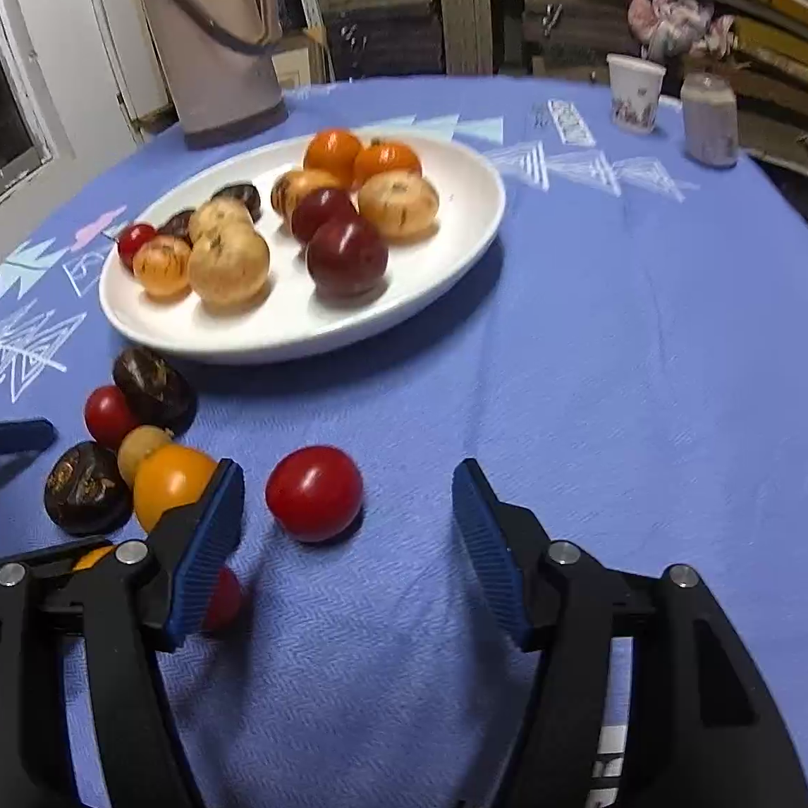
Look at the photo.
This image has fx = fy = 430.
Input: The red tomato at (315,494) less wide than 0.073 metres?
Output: Yes
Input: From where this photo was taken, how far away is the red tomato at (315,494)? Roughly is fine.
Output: The camera is 5 inches from the red tomato at (315,494).
